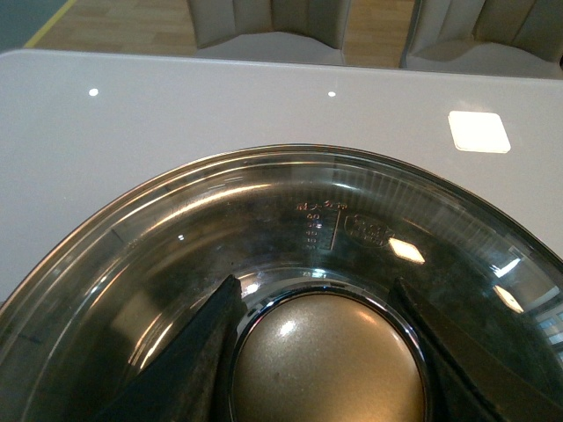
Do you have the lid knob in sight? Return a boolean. true
